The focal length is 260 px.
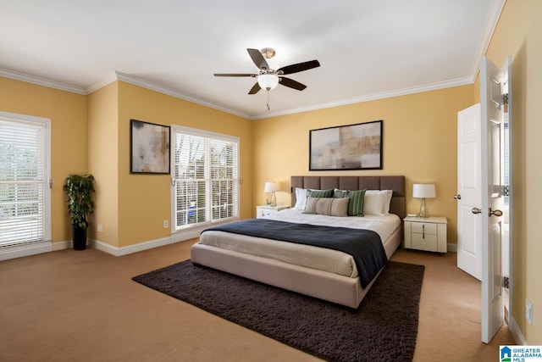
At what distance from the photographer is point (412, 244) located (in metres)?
4.12

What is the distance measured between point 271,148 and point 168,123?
2433mm

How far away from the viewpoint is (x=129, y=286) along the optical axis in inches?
115

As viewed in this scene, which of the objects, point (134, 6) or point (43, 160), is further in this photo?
point (43, 160)

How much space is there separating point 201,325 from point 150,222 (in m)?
2.75

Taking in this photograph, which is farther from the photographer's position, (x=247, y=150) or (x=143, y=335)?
(x=247, y=150)

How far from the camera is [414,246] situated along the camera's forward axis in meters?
4.11

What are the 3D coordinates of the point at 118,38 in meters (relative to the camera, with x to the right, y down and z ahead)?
(-1.72, -1.60, 2.95)

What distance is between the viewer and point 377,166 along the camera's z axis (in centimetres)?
486

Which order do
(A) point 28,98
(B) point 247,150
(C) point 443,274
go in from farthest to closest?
(B) point 247,150 > (A) point 28,98 > (C) point 443,274

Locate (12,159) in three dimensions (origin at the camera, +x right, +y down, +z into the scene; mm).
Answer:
(-3831, -314, 3881)

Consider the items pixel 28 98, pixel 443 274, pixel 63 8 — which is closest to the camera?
pixel 63 8

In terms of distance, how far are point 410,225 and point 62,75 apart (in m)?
5.82

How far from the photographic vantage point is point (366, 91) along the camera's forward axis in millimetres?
4703

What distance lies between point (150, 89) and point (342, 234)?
3.84m

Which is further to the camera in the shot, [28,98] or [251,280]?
[28,98]

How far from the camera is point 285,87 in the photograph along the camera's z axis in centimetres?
451

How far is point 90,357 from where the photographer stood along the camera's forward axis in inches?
70.0

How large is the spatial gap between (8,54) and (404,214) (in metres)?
6.15

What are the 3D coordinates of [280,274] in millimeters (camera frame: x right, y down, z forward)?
(101, 965, 2715)

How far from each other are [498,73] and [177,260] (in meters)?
4.14

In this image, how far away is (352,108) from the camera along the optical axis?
511 centimetres

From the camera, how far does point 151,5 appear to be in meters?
2.37
